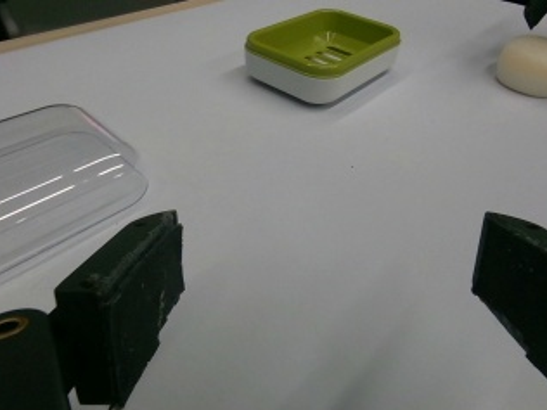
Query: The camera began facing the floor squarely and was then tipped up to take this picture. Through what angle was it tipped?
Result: Approximately 45 deg.
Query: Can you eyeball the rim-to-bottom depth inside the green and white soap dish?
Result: Approximately 27 mm.
